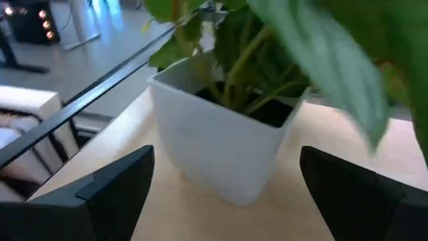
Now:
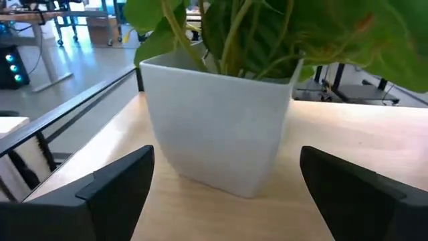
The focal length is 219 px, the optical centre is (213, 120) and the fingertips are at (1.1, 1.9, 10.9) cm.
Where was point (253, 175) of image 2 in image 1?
[246, 187]
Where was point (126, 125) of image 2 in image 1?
[141, 114]
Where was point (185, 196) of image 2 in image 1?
[184, 196]
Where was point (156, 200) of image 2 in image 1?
[157, 197]
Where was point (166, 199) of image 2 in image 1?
[166, 197]
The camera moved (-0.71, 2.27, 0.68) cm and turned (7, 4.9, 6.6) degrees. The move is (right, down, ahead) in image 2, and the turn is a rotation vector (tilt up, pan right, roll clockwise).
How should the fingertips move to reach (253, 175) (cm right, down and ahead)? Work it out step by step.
Same point in image 1: (246, 187)
Lens distortion: small
With the camera's turn undone = (246, 187) rotated by (-7, -4.9, -6.6) degrees = (237, 213)
Shift in y = 213 - 175 = 38 px
Pixels from centre = 213 - 120 = 93 px
Depth = (focal length · move down - pixels from centre · move ahead) / shift = (219 · 2.27 - 93 · 0.68) / 38 = (497.13 - 63.24) / 38 = 433.89 / 38 = 11.4 cm
Right of the camera = (x - centre x) · depth / focal length = (253 - 213) · 11.4 / 219 = 2.1 cm
Down from the camera = (y - centre y) · depth / focal length = (175 - 120) · 11.4 / 219 = 2.9 cm
Offset = (right, down, depth) - fingertips = (2.1, 2.9, 11.4) - (1.1, 1.9, 10.9) = (1.0, 1.0, 0.5) cm
Between the fingers? maybe
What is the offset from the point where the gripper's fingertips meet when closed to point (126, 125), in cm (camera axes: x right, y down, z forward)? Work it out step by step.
Same point in image 1: (141, 114)
Lens distortion: small
With the camera's turn undone = (141, 114) rotated by (-7, -4.9, -6.6) degrees = (120, 151)
Shift in y = 151 - 125 = 26 px
Pixels from centre = 151 - 120 = 31 px
Depth = (focal length · move down - pixels from centre · move ahead) / shift = (219 · 2.27 - 31 · 0.68) / 26 = (497.13 - 21.08) / 26 = 476.05 / 26 = 18.3 cm
Right of the camera = (x - centre x) · depth / focal length = (126 - 213) · 18.3 / 219 = -7.3 cm
Down from the camera = (y - centre y) · depth / focal length = (125 - 120) · 18.3 / 219 = 0.4 cm
Offset = (right, down, depth) - fingertips = (-7.3, 0.4, 18.3) - (1.1, 1.9, 10.9) = (-8.4, -1.5, 7.4) cm
Between the fingers? no
